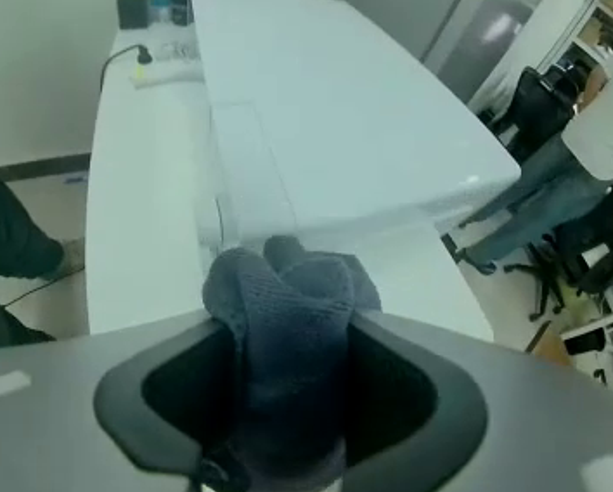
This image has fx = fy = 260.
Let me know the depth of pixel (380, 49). 0.248 m
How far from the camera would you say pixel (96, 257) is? 0.308 m
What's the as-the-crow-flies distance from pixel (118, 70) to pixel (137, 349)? 0.715 m
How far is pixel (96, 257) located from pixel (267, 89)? 0.329 m
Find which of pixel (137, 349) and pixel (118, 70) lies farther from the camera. pixel (118, 70)
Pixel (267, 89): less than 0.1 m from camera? no
